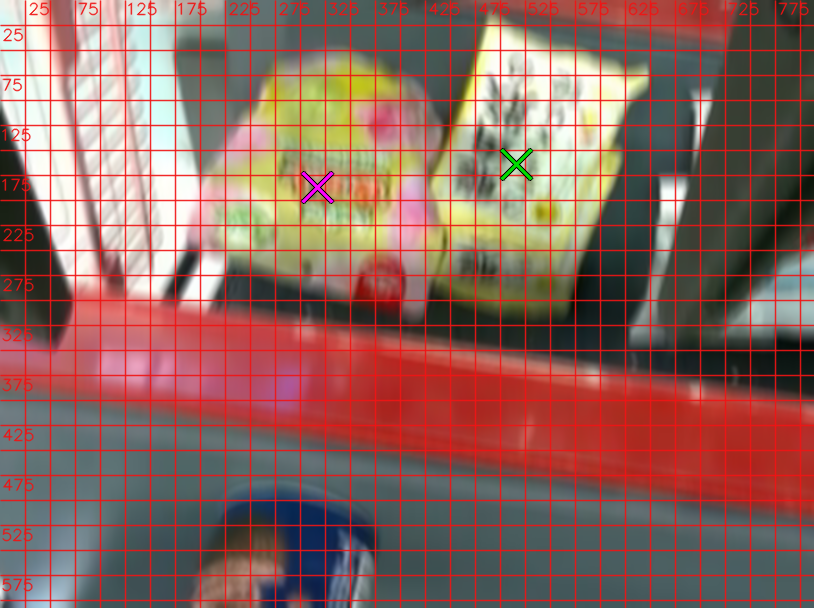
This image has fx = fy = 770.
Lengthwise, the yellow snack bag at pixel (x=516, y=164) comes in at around 175 mm.
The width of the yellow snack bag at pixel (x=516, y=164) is 119 mm.
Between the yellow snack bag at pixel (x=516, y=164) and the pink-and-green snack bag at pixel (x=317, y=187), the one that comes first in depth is the pink-and-green snack bag.
